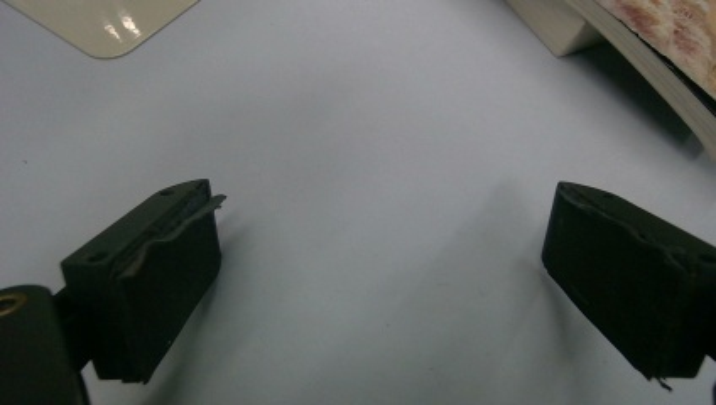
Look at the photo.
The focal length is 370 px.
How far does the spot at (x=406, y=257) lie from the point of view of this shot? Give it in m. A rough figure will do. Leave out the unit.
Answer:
0.10
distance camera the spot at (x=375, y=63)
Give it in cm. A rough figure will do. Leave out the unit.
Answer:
13
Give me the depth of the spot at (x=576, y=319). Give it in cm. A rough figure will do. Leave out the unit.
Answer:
10
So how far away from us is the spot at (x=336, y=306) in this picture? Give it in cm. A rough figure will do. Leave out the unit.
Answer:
9
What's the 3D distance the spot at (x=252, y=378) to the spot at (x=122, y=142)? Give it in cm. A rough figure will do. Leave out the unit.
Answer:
8
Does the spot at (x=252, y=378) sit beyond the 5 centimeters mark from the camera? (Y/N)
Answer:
Y
